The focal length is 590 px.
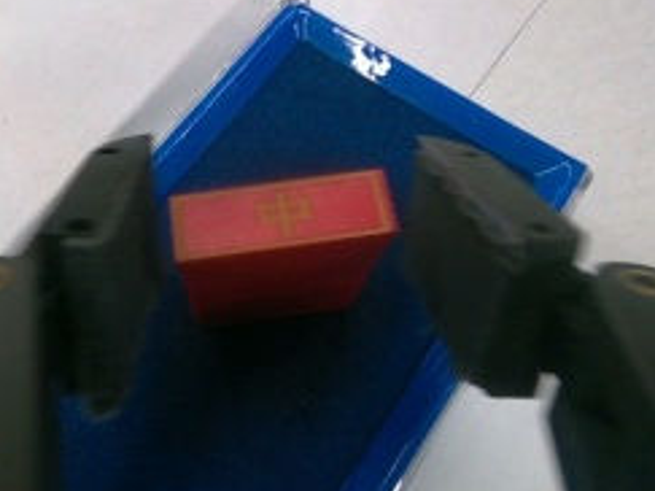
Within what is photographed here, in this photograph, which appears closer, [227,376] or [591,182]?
[227,376]

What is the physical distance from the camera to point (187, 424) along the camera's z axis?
11.3 centimetres

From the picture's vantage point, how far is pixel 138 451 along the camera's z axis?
0.110 metres

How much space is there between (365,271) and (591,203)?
3.34 inches

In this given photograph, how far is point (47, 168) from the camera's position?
14.3 cm

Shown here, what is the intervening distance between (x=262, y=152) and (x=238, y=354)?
4.7cm

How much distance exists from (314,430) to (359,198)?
52 mm

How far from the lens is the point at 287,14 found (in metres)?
0.146

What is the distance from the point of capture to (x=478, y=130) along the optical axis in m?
0.145

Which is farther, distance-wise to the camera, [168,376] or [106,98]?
[106,98]

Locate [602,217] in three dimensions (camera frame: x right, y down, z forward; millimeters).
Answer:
(68, -7, 157)

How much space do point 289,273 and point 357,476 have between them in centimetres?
4.4

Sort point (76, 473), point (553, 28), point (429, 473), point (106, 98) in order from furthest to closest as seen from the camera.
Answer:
point (553, 28), point (106, 98), point (429, 473), point (76, 473)

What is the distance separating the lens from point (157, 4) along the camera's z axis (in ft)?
0.540

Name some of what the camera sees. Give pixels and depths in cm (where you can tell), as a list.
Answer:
- small red block (284,244): 8.4 cm
- shallow blue-lined tray (510,157)

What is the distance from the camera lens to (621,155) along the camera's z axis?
0.540 ft

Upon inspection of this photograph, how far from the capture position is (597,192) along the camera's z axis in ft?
0.524

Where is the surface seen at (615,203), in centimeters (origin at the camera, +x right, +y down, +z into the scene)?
(7.2, -1.1, 15.9)
